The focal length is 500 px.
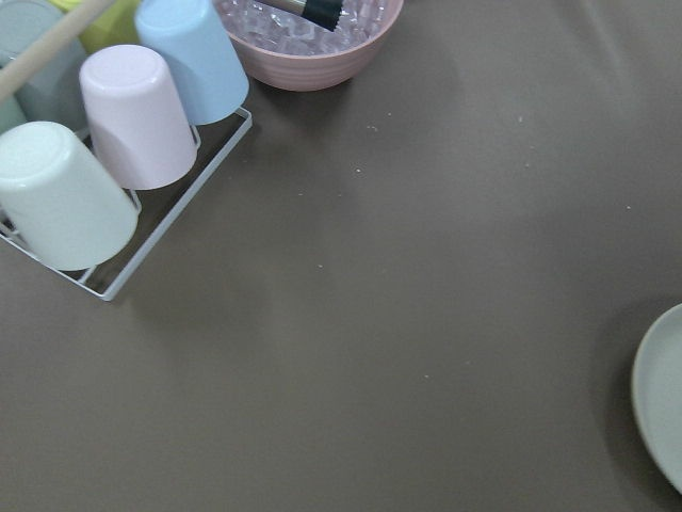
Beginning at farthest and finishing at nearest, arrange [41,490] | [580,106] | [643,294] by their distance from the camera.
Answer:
[580,106], [643,294], [41,490]

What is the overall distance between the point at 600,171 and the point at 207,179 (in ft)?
1.341

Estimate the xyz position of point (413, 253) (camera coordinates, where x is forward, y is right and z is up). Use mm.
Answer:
(472, 69, 5)

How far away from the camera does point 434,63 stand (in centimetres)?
56.0

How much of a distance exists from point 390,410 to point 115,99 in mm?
313

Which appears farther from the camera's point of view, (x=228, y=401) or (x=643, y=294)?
(x=643, y=294)

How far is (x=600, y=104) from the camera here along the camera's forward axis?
0.561m

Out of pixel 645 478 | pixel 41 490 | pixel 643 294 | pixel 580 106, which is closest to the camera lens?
pixel 41 490

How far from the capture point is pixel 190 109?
0.394 meters

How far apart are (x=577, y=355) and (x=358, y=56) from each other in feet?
1.114

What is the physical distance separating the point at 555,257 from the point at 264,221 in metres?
0.285

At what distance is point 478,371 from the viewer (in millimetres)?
436

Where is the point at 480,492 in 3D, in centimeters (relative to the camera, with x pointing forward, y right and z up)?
(40.1, 11.2, -18.9)

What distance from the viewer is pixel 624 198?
0.518m

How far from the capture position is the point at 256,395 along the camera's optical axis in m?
0.411

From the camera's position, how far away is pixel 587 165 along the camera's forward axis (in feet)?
1.734

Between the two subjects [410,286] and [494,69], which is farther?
[494,69]

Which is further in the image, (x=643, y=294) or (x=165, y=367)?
(x=643, y=294)

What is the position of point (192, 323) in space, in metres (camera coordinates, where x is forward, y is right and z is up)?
(0.428, -0.129, -0.056)

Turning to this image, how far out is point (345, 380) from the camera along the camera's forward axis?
42.2 cm

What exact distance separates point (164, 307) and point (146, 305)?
1.5 centimetres

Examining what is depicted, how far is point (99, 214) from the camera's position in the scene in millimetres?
336

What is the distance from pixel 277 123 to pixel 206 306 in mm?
204
